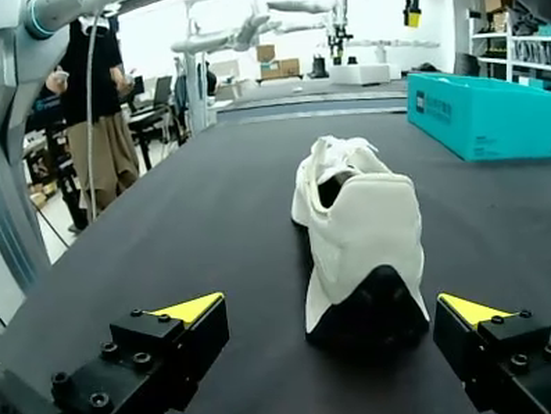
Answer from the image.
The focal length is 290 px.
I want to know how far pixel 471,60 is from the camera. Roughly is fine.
3369 millimetres

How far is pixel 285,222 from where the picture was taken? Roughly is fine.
349 millimetres

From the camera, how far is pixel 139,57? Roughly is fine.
4668 millimetres

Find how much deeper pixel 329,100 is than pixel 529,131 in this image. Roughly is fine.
915 millimetres

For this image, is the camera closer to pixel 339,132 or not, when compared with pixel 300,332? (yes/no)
no

